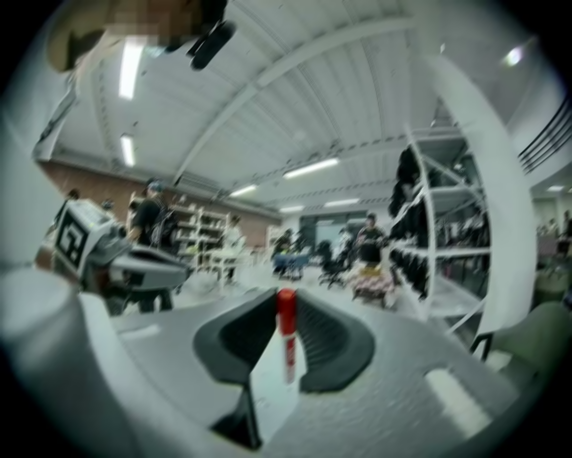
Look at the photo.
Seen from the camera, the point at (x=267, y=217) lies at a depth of 5.7 m.
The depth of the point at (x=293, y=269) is 3.6 m.
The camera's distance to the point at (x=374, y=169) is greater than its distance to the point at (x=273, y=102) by 1.4 m.
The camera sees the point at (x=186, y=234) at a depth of 3.4 m.
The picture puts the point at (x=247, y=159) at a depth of 2.8 m.
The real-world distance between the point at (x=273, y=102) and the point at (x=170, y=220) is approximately 1.9 m.
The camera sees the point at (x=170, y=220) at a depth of 1.2 m.
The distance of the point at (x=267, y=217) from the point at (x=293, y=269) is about 2.8 m.
